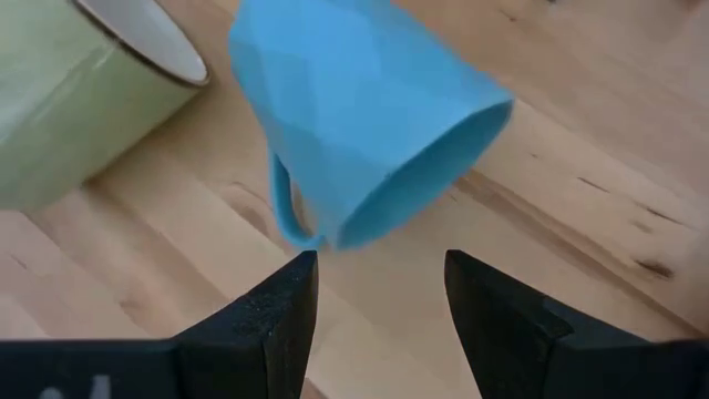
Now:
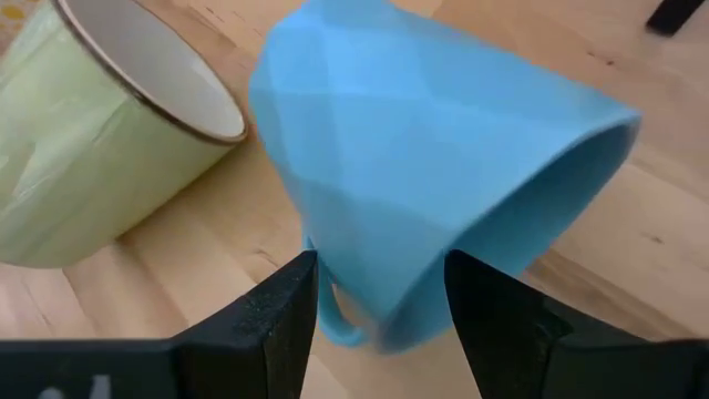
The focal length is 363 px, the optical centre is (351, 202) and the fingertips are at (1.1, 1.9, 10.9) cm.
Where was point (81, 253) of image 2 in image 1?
[56, 194]
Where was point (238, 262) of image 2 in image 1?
[215, 192]
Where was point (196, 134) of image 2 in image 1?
[170, 77]
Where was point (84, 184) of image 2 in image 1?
[67, 127]
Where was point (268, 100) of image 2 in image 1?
[250, 52]
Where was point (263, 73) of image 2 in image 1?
[244, 29]
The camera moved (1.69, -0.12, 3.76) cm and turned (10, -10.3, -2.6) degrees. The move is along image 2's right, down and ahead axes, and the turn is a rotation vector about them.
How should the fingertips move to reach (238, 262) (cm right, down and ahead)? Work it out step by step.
Match in image 1: (215, 192)
Lens distortion: small
Corrected for the turn = (215, 192) rotated by (-10, 10.3, 2.6) degrees = (284, 250)
Parallax in x = 284 − 238 = 46 px
Pixels from centre = 284 − 351 = -67 px
Depth = (focal length × move right − pixels from centre × move ahead) / parallax = (363 × 1.69 − (-67) × 3.76) / 46 = (613.47 − (-251.92)) / 46 = 865.39 / 46 = 18.8 cm
Right of the camera = (x − centre x) × depth / focal length = (238 − 351) × 18.8 / 363 = -5.9 cm
Down from the camera = (y − centre y) × depth / focal length = (262 − 202) × 18.8 / 363 = 3.1 cm
From the fingertips = (right, down, depth) − fingertips = (-5.9, 3.1, 18.8) − (1.1, 1.9, 10.9) = (-7.0, 1.2, 7.9) cm
Would the fingertips close on that exact spot? no
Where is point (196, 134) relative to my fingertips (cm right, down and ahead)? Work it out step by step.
Match in image 1: (170, 77)
Lens distortion: small
Corrected for the turn = (170, 77) rotated by (-10, 10.3, 2.6) degrees = (255, 145)
Parallax in x = 255 − 196 = 59 px
Pixels from centre = 255 − 351 = -96 px
Depth = (focal length × move right − pixels from centre × move ahead) / parallax = (363 × 1.69 − (-96) × 3.76) / 59 = (613.47 − (-360.96)) / 59 = 974.43 / 59 = 16.5 cm
Right of the camera = (x − centre x) × depth / focal length = (196 − 351) × 16.5 / 363 = -7.0 cm
Down from the camera = (y − centre y) × depth / focal length = (134 − 202) × 16.5 / 363 = -3.1 cm
From the fingertips = (right, down, depth) − fingertips = (-7.0, -3.1, 16.5) − (1.1, 1.9, 10.9) = (-8.1, -5.0, 5.6) cm
Would the fingertips close on that exact spot? no
